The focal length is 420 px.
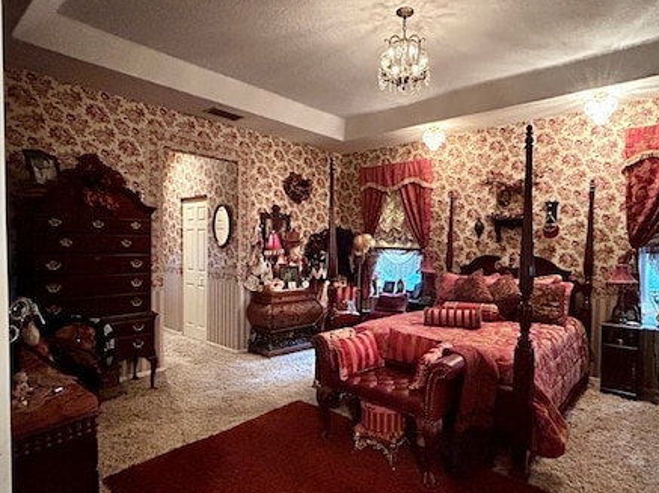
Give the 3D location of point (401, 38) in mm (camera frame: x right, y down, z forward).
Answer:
(527, -1466, 2951)

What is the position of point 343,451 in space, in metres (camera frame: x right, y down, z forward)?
(0.10, 1.35, 2.69)

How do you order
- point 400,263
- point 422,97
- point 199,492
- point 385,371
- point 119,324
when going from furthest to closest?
1. point 400,263
2. point 422,97
3. point 119,324
4. point 385,371
5. point 199,492

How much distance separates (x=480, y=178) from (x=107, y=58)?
385cm

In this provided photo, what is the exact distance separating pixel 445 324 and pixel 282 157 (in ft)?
10.3

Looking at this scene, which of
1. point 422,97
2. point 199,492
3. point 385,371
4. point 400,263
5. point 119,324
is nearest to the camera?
point 199,492

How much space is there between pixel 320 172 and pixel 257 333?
95.5 inches

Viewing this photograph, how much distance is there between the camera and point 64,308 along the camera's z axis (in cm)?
353

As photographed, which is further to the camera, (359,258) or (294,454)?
(359,258)

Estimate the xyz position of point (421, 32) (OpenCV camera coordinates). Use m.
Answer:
(0.71, -1.60, 3.13)

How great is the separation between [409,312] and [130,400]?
2879 millimetres

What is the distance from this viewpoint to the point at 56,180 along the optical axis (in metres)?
3.59

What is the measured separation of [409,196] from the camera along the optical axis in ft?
17.8

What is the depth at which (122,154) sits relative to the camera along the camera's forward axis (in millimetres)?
4228

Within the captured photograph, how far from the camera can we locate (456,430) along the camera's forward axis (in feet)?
7.56

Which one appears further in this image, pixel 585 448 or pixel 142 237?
pixel 142 237

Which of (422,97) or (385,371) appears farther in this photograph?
(422,97)

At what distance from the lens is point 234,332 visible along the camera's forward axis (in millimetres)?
5301

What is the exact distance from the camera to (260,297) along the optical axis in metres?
5.06

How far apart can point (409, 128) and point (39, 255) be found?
3.78 meters

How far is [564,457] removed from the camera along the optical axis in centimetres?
251

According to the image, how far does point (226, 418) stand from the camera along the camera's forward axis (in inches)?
129

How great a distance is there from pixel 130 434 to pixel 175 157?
14.5 feet
